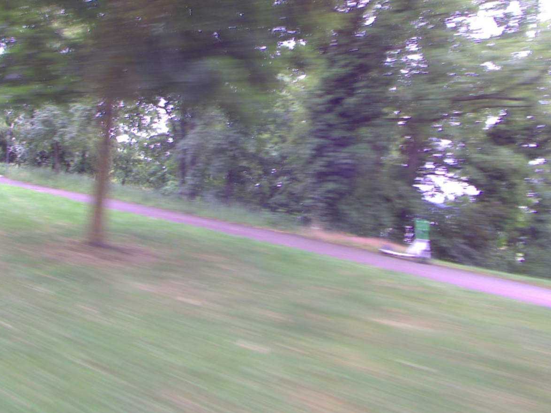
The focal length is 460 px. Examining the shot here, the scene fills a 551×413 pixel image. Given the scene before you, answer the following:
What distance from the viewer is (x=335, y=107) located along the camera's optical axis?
1465 cm

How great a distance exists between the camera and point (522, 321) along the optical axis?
19.9ft

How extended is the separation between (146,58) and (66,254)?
9.75 feet

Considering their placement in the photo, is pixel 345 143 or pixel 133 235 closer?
pixel 133 235

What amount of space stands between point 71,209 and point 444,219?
13.2m

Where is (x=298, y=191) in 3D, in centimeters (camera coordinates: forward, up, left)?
(3060, 96, -146)

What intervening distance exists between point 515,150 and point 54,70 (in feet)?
66.3

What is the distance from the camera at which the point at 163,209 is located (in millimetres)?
18944

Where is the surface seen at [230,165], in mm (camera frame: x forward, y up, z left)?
(18408, 1556, 1826)

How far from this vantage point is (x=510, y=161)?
60.4ft

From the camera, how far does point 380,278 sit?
7.98 m

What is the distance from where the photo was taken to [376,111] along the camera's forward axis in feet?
46.4

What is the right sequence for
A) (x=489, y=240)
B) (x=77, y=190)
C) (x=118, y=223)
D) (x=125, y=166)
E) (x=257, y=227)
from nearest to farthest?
(x=118, y=223)
(x=257, y=227)
(x=489, y=240)
(x=77, y=190)
(x=125, y=166)

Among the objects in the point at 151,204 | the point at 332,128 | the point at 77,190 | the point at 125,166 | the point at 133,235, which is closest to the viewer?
the point at 133,235

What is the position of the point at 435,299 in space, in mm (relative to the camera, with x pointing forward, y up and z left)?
(6710, -1272, -2283)

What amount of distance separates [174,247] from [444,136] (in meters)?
14.1

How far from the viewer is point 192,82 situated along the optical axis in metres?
4.70

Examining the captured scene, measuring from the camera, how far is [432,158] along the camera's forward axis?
17.7 m

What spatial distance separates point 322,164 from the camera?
14496 mm

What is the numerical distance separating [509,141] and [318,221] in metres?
12.8

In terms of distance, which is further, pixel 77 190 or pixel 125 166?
pixel 125 166

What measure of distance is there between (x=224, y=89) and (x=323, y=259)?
542 cm

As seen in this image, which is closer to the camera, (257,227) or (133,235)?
(133,235)
